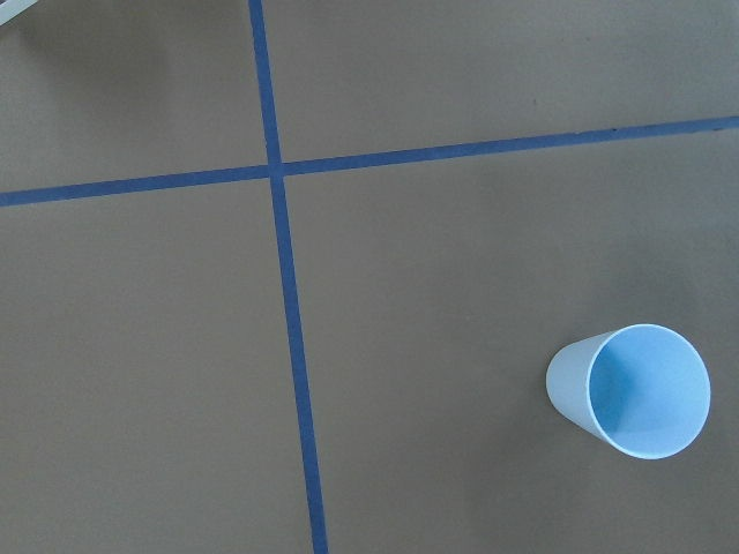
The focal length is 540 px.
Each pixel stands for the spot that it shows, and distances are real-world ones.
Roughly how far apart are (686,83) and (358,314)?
32.5 centimetres

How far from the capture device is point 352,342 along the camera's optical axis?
0.380 metres

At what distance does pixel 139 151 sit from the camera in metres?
0.383

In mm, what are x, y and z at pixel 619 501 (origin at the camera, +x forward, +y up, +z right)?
(384, -159, 179)

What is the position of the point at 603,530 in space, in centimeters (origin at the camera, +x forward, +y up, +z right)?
(38.1, -17.8, 16.6)

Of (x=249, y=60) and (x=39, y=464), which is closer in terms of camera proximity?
(x=39, y=464)

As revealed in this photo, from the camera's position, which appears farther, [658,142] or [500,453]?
[658,142]

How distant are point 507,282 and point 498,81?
15.7cm

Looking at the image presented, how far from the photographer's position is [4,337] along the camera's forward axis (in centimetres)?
35.9

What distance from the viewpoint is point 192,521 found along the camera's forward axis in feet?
1.168

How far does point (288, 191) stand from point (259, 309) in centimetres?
8.9

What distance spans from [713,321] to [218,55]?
1.386 feet

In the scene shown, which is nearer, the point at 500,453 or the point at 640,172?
the point at 500,453

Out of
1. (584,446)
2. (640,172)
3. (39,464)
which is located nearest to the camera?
(39,464)

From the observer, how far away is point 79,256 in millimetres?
370

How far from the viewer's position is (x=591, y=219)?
409 mm

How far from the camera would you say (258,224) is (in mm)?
385

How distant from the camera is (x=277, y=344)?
375 mm

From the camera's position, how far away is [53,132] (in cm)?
37.9

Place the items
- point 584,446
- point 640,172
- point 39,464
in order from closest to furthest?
point 39,464 → point 584,446 → point 640,172

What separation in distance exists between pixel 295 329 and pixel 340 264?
0.056 m

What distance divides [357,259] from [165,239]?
135 millimetres

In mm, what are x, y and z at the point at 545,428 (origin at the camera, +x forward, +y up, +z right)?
(386, -107, 126)
